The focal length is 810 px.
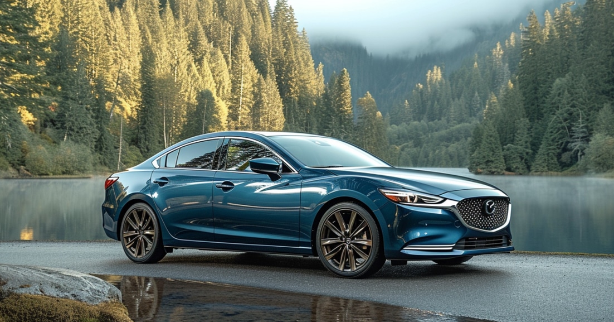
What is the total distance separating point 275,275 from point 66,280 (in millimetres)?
3315

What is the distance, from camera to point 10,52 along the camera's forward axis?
36303 mm

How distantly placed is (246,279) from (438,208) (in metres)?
2.20

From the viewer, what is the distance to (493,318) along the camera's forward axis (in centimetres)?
631

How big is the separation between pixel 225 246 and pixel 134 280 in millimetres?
1646

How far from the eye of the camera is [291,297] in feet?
23.9

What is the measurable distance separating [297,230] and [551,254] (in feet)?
16.1

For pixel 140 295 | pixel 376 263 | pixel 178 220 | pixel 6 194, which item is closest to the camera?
pixel 140 295

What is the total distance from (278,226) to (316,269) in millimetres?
842

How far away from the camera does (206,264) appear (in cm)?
1037

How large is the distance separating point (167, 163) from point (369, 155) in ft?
8.80

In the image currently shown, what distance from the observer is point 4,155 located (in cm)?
7111

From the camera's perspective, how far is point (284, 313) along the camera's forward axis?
6362 mm

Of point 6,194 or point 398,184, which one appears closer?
point 398,184

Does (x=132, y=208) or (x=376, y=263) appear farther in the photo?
(x=132, y=208)

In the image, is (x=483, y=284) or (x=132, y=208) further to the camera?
(x=132, y=208)

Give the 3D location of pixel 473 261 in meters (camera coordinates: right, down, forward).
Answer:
(2.26, 1.36, 10.98)

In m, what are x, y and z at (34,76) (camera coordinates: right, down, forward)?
(-13.06, -4.06, 38.64)

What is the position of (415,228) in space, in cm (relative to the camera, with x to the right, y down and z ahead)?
(115, 71, 852)

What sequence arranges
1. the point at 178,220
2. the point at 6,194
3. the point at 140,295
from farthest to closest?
the point at 6,194 > the point at 178,220 > the point at 140,295

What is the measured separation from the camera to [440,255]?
8618 mm

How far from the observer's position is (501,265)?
10471 mm

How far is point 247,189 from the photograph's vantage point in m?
9.62
